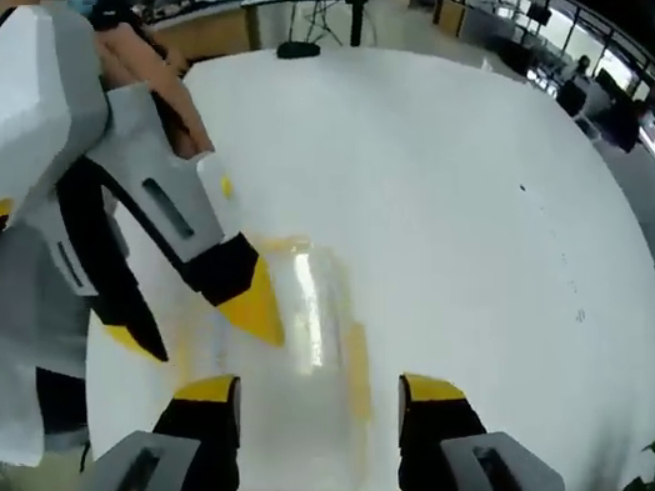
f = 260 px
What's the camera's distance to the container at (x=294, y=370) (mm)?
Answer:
Roughly 202mm.
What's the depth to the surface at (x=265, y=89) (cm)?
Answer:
Roughly 40.5cm.
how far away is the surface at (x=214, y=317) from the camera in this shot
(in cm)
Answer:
Roughly 21.9cm.
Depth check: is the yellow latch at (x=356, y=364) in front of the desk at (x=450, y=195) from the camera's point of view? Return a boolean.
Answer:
True
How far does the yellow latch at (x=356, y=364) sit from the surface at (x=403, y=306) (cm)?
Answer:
Roughly 6.7cm.
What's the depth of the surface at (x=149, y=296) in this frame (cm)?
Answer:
Roughly 22.3cm.
